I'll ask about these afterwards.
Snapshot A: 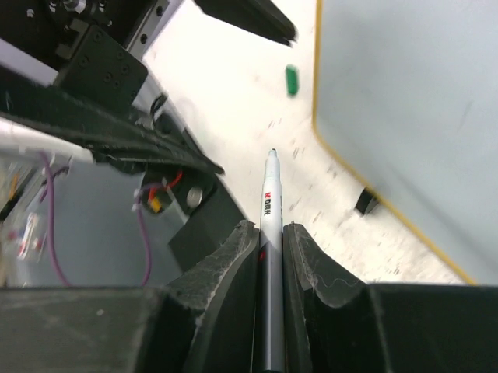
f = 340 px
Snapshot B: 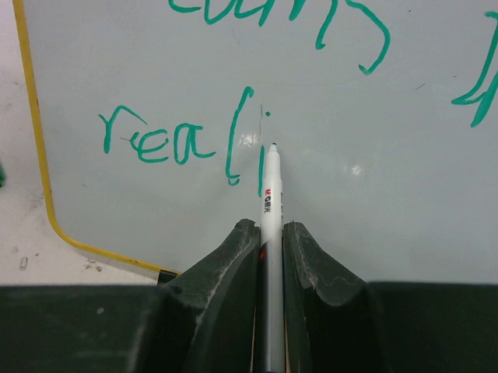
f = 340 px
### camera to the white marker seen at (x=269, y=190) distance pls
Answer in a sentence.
From the viewpoint of this photo, the white marker seen at (x=269, y=190) is 16.0 cm away.

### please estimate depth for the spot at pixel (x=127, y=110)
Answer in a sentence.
In camera coordinates, the spot at pixel (x=127, y=110) has a depth of 21.9 cm.

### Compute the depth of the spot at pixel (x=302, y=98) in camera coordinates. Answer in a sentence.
The distance between the lens and the spot at pixel (x=302, y=98) is 18.7 cm.

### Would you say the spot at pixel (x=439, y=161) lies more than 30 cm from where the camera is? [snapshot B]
no

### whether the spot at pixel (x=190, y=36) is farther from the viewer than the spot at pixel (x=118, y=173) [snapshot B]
no

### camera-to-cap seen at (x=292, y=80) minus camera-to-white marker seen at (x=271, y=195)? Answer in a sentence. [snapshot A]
Measured from the camera, the cap seen at (x=292, y=80) sits behind the white marker seen at (x=271, y=195) by 29.1 cm.

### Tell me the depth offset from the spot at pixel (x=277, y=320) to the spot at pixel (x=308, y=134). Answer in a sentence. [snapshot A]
The camera's distance to the spot at pixel (x=308, y=134) is greater than its distance to the spot at pixel (x=277, y=320) by 32.6 cm.

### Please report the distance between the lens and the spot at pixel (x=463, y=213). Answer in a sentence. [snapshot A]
In camera coordinates, the spot at pixel (x=463, y=213) has a depth of 24.5 cm.

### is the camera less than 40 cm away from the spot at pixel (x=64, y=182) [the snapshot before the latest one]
no

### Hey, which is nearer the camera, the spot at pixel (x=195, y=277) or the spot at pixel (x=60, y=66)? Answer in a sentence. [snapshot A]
In the comparison between the spot at pixel (x=195, y=277) and the spot at pixel (x=60, y=66), the closer to the camera is the spot at pixel (x=195, y=277).

